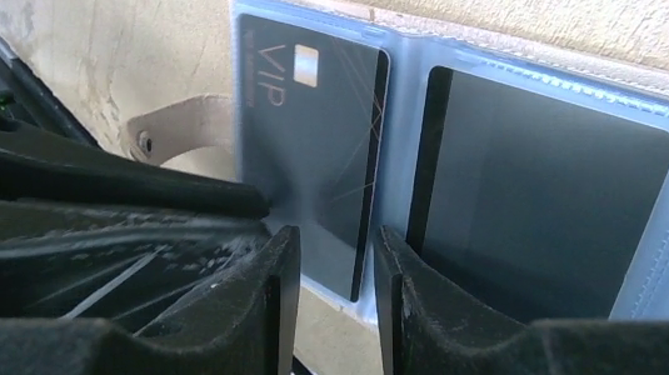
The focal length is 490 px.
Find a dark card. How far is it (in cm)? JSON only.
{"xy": [537, 189], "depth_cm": 11.1}
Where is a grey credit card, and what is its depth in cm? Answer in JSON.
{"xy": [311, 86], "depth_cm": 14.4}
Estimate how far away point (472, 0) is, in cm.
11.3
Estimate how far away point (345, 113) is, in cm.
13.9
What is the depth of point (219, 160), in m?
0.206
